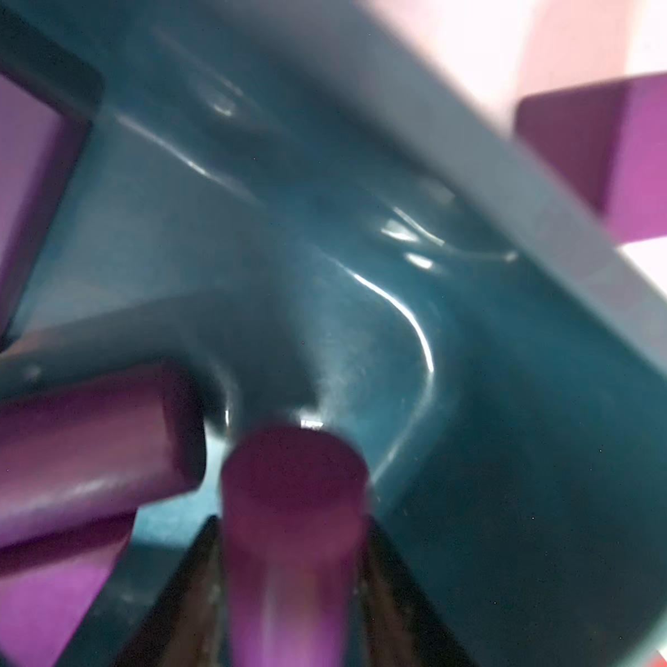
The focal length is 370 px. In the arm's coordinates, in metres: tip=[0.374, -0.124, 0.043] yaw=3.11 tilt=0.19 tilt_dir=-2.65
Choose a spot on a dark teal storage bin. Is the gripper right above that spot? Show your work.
Dark teal storage bin: at (303, 232)
Spot straight below the gripper: (274, 462)
Offset right in the image ≈ 0.008 m
Offset up in the image ≈ 0.068 m
Image right, in the arm's axes = (cos(yaw), sin(yaw)) = (cos(3.11), sin(3.11)) = (-1.000, 0.032)
Image up, in the arm's axes = (-sin(yaw), cos(yaw)) = (-0.032, -1.000)
Move = offset right × image right + offset up × image up = 0.008 × (-1.000, 0.032) + 0.068 × (-0.032, -1.000) = (-0.010, -0.068) m
New position = tip + move = (0.374, -0.124) + (-0.010, -0.068) = (0.364, -0.192) m
Distance to move = √((-0.010)² + (-0.068)²) = 0.069 m
Lined up (within 0.02 m)? 0.069 ≥ 0.02, so no
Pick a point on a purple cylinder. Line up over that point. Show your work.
Purple cylinder: at (6, 473)
Spot straight below the gripper: (274, 462)
Offset right in the image ≈ -0.058 m
Offset up in the image ≈ 0.028 m, ignoring height (the point only appears below the landing spot because of the viewpoint)
Image right, in the arm's axes = (cos(yaw), sin(yaw)) = (cos(3.11), sin(3.11)) = (-1.000, 0.032)
Image up, in the arm's axes = (-sin(yaw), cos(yaw)) = (-0.032, -1.000)
Move = offset right × image right + offset up × image up = -0.058 × (-1.000, 0.032) + 0.028 × (-0.032, -1.000) = (0.057, -0.030) m
New position = tip + move = (0.374, -0.124) + (0.057, -0.030) = (0.431, -0.154) m
Distance to move = √(0.057² + (-0.030)²) = 0.064 m
Lined up before the move (within 0.02 m)? 0.064 ≥ 0.02, so no
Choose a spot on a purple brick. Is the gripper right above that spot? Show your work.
Purple brick: at (643, 140)
Spot straight below the gripper: (274, 462)
Offset right in the image ≈ 0.066 m
Offset up in the image ≈ 0.086 m
Image right, in the arm's axes = (cos(yaw), sin(yaw)) = (cos(3.11), sin(3.11)) = (-1.000, 0.032)
Image up, in the arm's axes = (-sin(yaw), cos(yaw)) = (-0.032, -1.000)
Move = offset right × image right + offset up × image up = 0.066 × (-1.000, 0.032) + 0.086 × (-0.032, -1.000) = (-0.069, -0.084) m
New position = tip + move = (0.374, -0.124) + (-0.069, -0.084) = (0.305, -0.208) m
Distance to move = √((-0.069)² + (-0.084)²) = 0.109 m
Lined up (within 0.02 m)? 0.109 ≥ 0.02, so no
